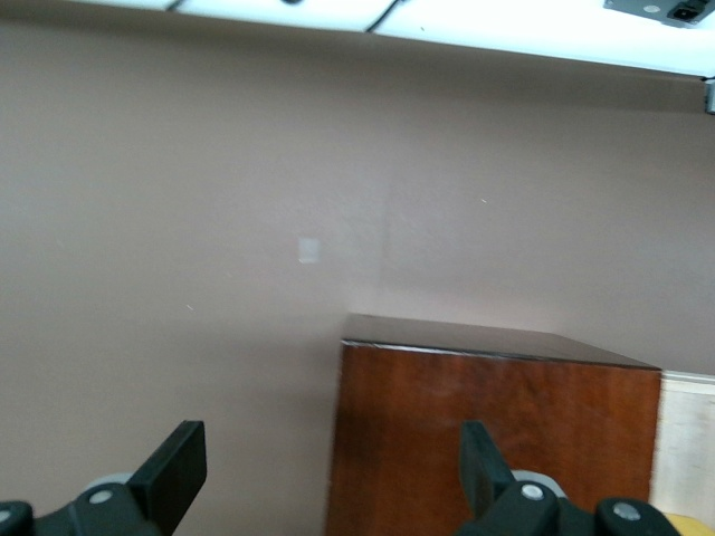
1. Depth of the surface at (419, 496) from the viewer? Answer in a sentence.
The surface at (419, 496) sits 33 centimetres from the camera.
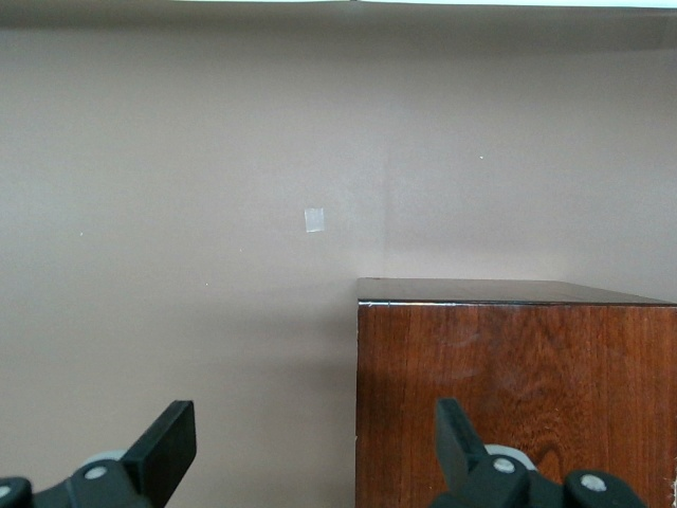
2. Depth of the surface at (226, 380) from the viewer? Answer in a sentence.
The surface at (226, 380) sits 54 centimetres from the camera.
